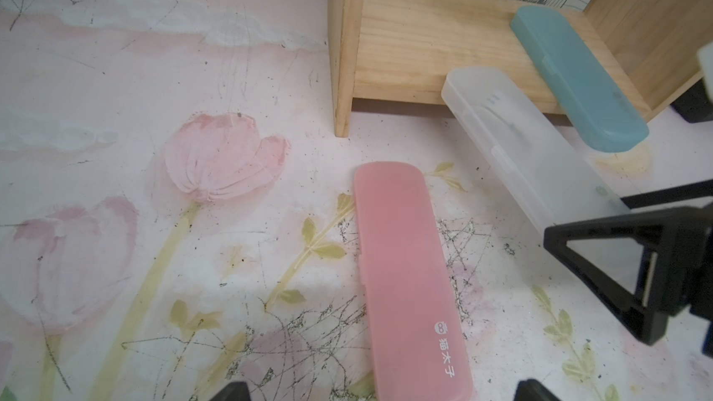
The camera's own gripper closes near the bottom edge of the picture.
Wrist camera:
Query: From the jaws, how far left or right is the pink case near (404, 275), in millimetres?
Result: 19 right
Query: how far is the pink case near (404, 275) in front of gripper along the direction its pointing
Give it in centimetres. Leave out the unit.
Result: 14.0
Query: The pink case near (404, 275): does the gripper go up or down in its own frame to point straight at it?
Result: down
